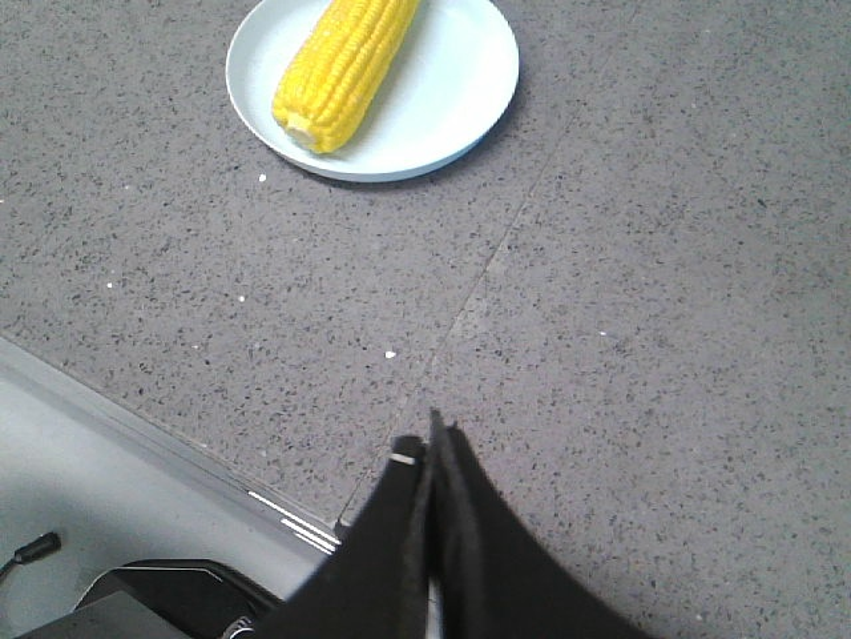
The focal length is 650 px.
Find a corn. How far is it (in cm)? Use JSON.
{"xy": [329, 85], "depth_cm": 36.9}
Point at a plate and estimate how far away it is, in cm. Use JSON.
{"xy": [450, 83], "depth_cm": 42.9}
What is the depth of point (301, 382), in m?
0.335
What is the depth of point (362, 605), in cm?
6.7
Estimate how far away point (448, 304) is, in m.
0.356
